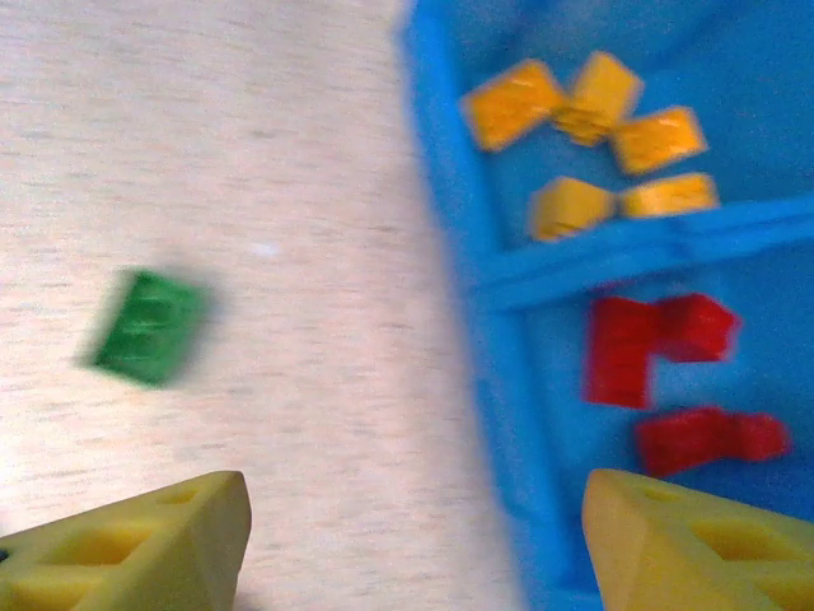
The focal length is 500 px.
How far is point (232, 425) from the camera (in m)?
0.244
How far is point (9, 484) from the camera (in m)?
0.212
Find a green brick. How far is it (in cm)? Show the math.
Location: (145, 344)
Endpoints: (129, 376), (169, 278)
Apparent span = √((169 − 129)² + (376 − 278)²) = 106 px
Real span ≈ 4.6 cm
Depth = focal length × real span ÷ apparent span = 500 × 4.6 ÷ 106 = 21.7 cm
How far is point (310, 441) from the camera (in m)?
0.255
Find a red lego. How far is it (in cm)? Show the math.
Location: (696, 327)
Endpoints: (659, 327), (737, 327)
Apparent span = 737 − 659 = 78 px
Real span ≈ 4.6 cm
Depth = focal length × real span ÷ apparent span = 500 × 4.6 ÷ 78 = 29.5 cm
